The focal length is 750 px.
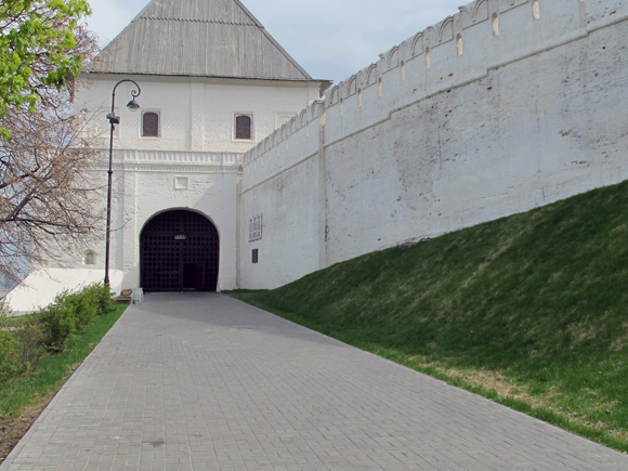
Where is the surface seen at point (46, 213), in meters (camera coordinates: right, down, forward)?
(-5.93, -0.50, 17.02)

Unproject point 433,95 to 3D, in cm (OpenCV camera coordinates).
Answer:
(311, -363, 1901)

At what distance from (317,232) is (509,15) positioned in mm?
11169

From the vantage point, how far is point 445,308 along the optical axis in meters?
13.7

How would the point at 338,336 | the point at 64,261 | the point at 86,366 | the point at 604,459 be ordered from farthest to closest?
1. the point at 64,261
2. the point at 338,336
3. the point at 86,366
4. the point at 604,459

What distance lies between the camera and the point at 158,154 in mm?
37797

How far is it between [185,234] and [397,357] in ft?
92.8

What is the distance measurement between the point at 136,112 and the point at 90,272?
1013 centimetres

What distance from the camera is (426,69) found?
19.4 metres

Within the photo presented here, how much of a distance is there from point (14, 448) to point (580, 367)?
19.9ft

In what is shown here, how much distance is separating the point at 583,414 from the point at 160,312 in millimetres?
17622

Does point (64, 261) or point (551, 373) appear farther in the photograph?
point (64, 261)

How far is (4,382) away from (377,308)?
29.3 ft

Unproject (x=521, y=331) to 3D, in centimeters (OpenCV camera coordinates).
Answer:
(301, 140, 1073)

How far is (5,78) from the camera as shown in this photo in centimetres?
679

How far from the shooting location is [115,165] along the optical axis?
122 feet

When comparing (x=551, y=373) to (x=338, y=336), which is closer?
(x=551, y=373)

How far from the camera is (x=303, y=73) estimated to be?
41.4m

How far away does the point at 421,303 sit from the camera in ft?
48.4

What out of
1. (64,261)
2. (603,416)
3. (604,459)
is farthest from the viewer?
(64,261)

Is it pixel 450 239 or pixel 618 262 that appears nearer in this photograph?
pixel 618 262

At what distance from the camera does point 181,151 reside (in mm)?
38559

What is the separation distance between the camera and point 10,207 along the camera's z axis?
1503 cm
